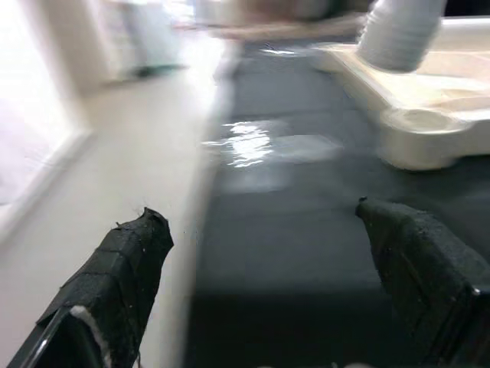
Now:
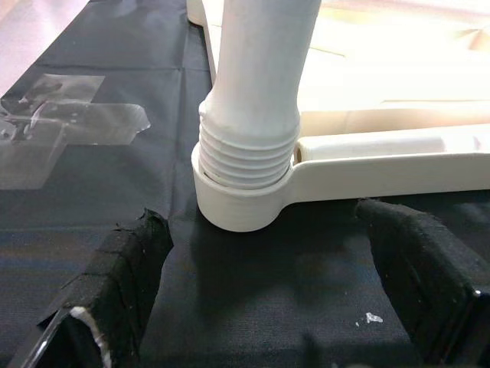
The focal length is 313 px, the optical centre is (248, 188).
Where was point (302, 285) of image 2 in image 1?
out of view
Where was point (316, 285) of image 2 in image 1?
out of view
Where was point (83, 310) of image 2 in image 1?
on the gripper
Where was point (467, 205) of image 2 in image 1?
out of view
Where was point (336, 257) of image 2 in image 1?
out of view
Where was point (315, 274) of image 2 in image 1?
out of view
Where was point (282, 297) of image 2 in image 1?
out of view
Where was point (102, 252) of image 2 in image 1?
on the gripper
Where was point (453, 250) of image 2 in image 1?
on the gripper
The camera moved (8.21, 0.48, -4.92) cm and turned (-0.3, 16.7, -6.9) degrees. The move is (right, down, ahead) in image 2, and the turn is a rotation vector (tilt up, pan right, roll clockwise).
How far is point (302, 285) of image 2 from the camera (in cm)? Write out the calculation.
Match in image 1: out of view, so can't triangulate
Depth by eye: about 17.6 cm
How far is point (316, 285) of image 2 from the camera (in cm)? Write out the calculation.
Match in image 1: out of view, so can't triangulate
Depth by eye: about 17.6 cm
